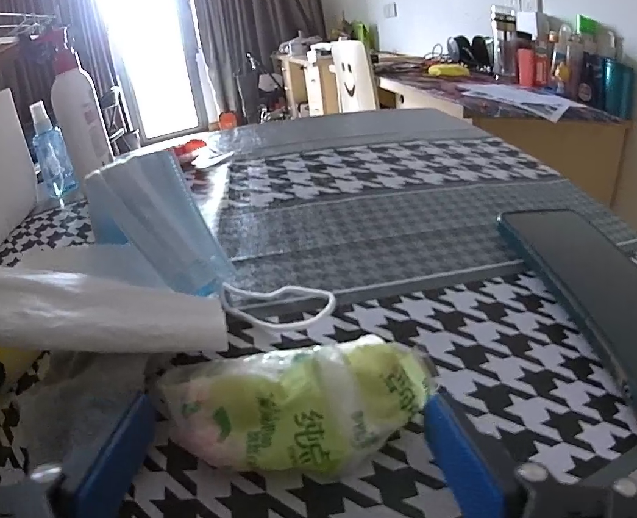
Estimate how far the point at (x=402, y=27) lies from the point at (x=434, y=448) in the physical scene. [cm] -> 217.1 cm
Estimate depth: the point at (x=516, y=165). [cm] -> 32.7 cm
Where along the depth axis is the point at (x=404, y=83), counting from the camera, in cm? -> 79.0 cm
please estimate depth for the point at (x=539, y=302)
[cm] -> 16.7 cm
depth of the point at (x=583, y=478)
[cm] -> 9.0 cm
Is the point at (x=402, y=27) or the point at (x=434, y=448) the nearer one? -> the point at (x=434, y=448)
